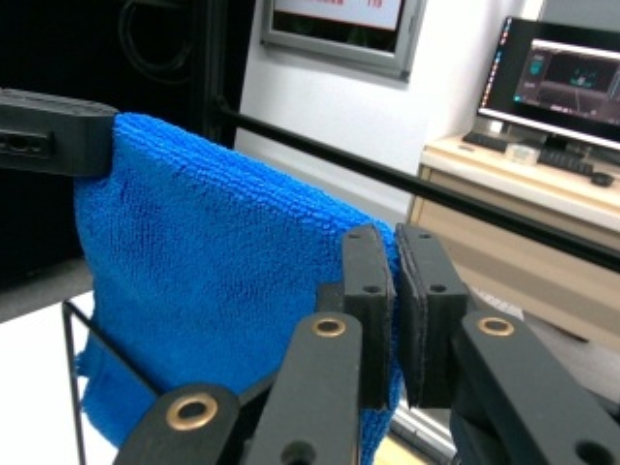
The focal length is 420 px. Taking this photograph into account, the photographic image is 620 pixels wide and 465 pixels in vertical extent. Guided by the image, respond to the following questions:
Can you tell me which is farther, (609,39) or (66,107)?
(609,39)

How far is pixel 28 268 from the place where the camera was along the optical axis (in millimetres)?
1560

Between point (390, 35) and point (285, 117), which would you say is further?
point (285, 117)

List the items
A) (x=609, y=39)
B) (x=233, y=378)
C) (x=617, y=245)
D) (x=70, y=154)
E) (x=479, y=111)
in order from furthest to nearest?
(x=479, y=111), (x=609, y=39), (x=617, y=245), (x=233, y=378), (x=70, y=154)

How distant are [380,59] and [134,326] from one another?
4.224 feet

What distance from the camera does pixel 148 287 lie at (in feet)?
0.608

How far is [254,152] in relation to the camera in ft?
5.898

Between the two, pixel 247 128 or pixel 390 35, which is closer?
pixel 390 35

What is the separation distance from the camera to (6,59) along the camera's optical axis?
1.160 m

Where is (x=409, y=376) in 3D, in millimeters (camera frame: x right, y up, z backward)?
(21, -30, -85)

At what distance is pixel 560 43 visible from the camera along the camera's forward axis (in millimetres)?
1344

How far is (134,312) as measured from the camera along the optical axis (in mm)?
199

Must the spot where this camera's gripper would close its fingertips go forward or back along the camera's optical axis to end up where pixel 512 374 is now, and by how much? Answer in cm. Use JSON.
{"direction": "back", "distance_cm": 5.5}

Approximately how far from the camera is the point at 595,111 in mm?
1323

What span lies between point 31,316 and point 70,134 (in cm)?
53.2

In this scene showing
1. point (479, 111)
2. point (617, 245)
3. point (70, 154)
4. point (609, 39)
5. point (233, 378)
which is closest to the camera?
point (70, 154)

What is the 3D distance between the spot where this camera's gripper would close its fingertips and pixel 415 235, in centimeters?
1.1

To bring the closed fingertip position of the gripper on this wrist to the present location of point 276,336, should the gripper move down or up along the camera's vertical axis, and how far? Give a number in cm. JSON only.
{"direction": "down", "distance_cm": 3.3}

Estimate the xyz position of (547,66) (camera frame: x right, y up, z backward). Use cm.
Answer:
(82.4, 57.7, -138.6)

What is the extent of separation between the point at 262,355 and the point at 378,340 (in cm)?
10.2

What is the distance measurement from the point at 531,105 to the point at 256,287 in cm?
159.9

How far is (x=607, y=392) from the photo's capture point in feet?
4.688

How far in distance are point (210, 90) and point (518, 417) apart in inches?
59.54

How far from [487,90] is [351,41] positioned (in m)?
0.567

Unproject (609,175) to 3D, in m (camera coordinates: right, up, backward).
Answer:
(0.902, 0.173, -1.185)

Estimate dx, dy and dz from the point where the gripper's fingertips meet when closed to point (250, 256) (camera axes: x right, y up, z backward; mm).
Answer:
(-40, -2, -46)

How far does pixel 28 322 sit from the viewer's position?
1.878 feet
